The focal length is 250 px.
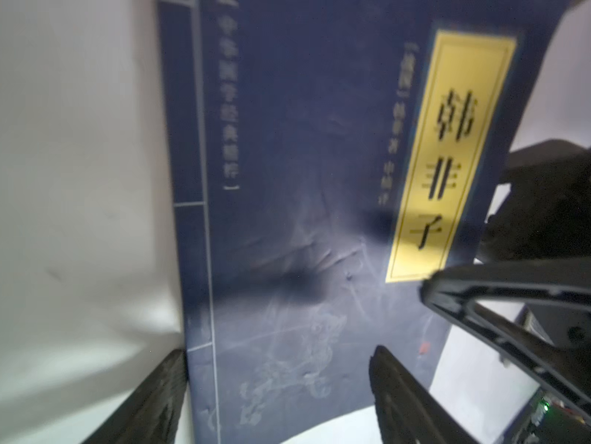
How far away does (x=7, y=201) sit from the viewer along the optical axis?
0.187ft

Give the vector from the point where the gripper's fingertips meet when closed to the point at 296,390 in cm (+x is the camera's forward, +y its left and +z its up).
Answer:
(3.9, -0.6, -3.5)

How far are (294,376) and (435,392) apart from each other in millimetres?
183

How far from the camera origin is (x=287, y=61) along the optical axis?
0.07 m

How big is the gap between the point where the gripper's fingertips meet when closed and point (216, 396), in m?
0.04

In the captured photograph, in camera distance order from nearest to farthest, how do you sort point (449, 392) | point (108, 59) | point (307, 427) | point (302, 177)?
point (108, 59)
point (302, 177)
point (307, 427)
point (449, 392)

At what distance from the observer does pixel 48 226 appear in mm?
63

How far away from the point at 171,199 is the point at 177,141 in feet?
0.06

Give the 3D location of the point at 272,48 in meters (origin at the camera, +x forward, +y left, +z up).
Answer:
(0.067, 0.006, 0.044)

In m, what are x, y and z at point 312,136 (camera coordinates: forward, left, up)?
(0.080, -0.005, 0.026)

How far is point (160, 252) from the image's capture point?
81mm

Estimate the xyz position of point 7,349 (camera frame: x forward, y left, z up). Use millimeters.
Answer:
(66, 81, -34)

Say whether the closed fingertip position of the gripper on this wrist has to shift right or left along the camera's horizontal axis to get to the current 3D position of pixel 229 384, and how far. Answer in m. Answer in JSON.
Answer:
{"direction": "left", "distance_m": 0.024}

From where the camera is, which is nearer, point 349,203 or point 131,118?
point 131,118

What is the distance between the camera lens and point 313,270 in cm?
10.7

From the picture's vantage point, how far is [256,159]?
0.08 m

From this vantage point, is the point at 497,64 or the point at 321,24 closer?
the point at 321,24

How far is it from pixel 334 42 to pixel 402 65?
0.03 metres

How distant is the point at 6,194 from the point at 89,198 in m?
0.02

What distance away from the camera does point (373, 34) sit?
0.08 meters

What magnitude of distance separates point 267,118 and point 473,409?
15.74 inches

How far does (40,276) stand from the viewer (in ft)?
0.21

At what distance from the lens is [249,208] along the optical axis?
0.08 m

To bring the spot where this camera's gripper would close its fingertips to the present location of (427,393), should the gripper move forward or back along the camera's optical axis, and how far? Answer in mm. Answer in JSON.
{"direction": "back", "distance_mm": 23}

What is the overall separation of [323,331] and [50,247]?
0.11 m

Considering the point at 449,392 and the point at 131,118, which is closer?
the point at 131,118

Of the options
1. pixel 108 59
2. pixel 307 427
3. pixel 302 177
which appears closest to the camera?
pixel 108 59
